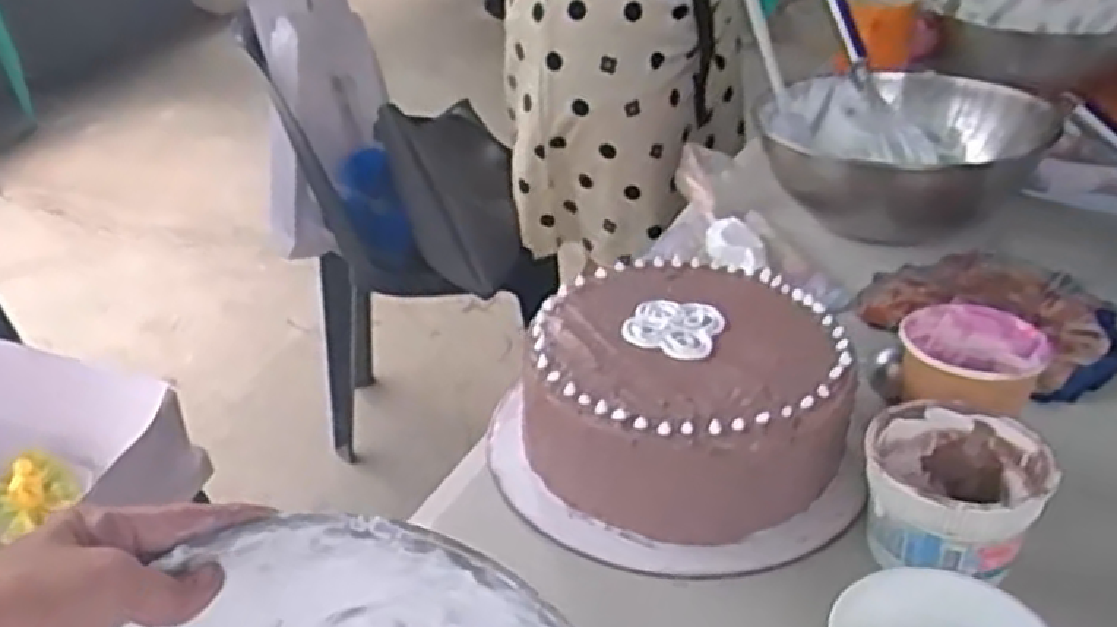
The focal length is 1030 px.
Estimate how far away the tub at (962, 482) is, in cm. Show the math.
Opposite edges: (865, 476), (1061, 476)
True size: about 10.8 cm
Size in the image = 1061 - 865 = 196 px
Depth = focal length * true size / size in the image = 1030 * 10.8 / 196 = 56.8 cm
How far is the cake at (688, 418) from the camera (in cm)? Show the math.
Opposite edges: (521, 393), (857, 393)
True size: about 21.6 cm
Size in the image = 857 - 521 = 336 px
Depth = focal length * true size / size in the image = 1030 * 21.6 / 336 = 66.2 cm
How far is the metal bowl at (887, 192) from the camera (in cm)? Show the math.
Opposite edges: (757, 119), (1066, 119)
True size: about 26.6 cm
Size in the image = 1066 - 757 = 309 px
Depth = focal length * true size / size in the image = 1030 * 26.6 / 309 = 88.7 cm
